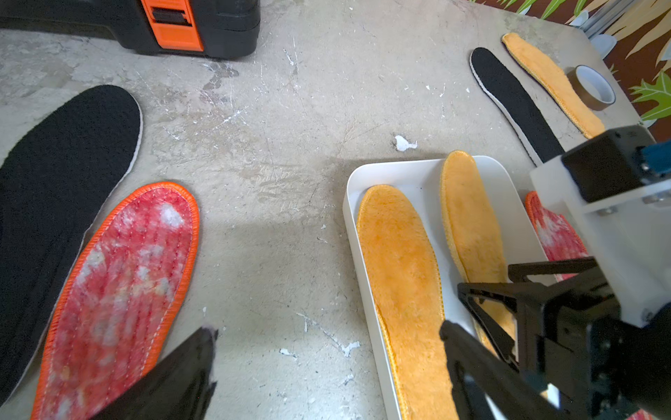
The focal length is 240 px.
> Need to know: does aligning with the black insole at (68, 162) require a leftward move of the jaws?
yep
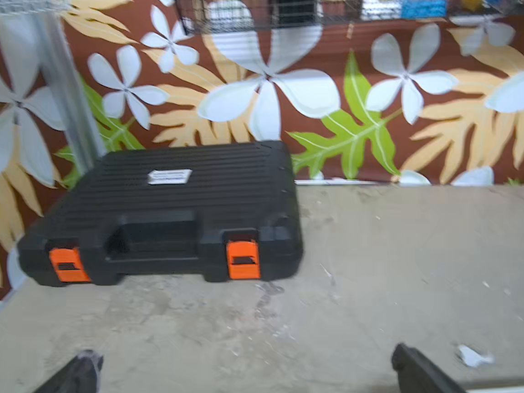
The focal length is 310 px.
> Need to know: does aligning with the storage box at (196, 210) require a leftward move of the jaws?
yep
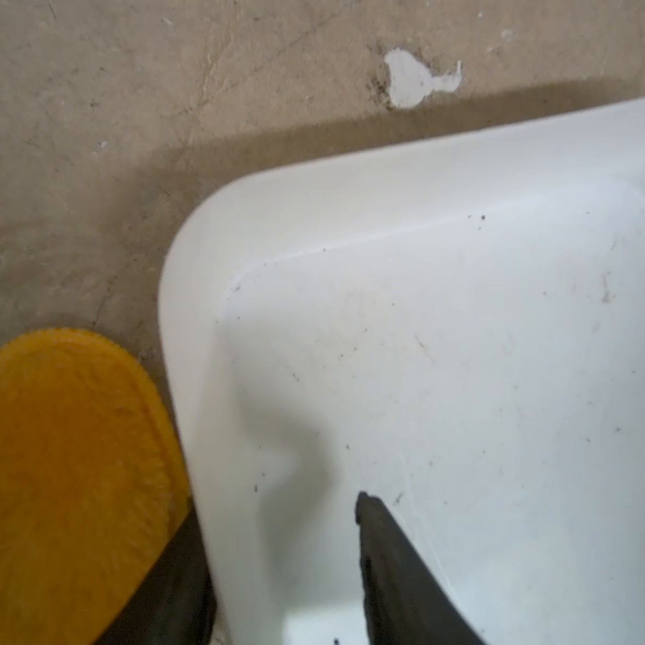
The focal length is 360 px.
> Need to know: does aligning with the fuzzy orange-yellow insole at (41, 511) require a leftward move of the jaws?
yep
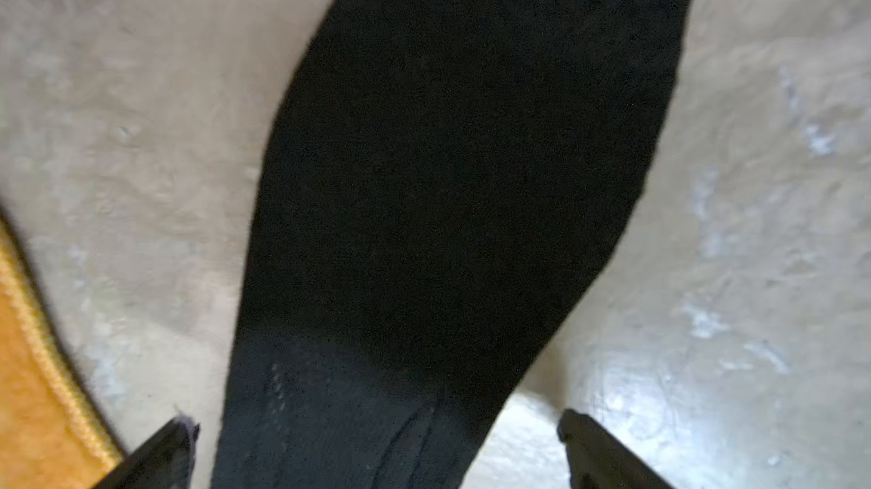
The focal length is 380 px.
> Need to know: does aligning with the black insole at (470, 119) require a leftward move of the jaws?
nope
